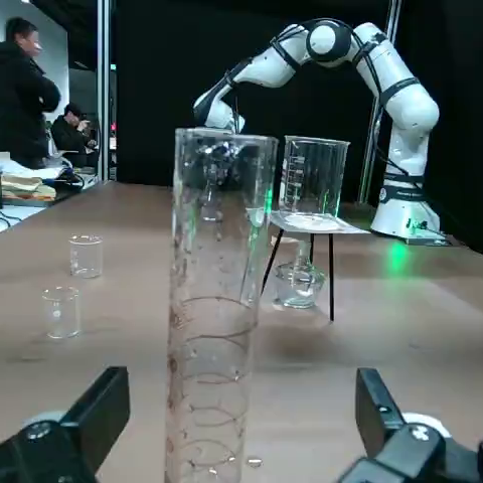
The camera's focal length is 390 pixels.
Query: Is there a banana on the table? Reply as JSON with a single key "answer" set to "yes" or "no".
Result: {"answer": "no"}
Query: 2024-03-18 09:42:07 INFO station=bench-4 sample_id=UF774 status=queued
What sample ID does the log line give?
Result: UF774
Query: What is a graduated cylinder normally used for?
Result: It is used to measure the volume of liquids.
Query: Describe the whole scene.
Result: Several pieces of clear laboratory glassware stand on a brown table, with a tall cylinder nearest the camera and a beaker on a small stand behind it. A white robot arm is mounted at the back in front of a black curtain. Two people can be seen in the background on the left.
Query: Please find the distance between the graduated cylinder at (219, 303) and the gripper's fingertips. No need to be exact. Spell it out.
Result: Four centimetres
